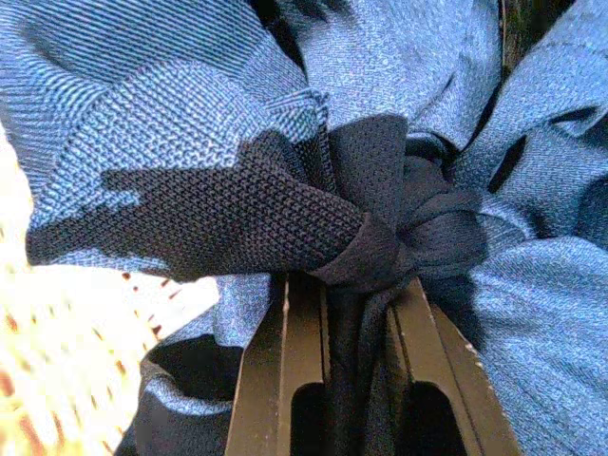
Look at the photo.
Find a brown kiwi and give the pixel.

I can't tell, because I don't see any brown kiwi.

How far into the scene is the navy garment seen at (189, 142), counting from the camera? Use a full sentence.

The camera is 0.066 metres from the navy garment seen at (189, 142).

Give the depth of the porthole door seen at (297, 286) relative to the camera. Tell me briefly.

The camera can't see the porthole door from here.

Give me the direct distance from the surface at (333, 160) to the surface at (266, 218). Tell me briefly.

Estimated: 0.026 metres.

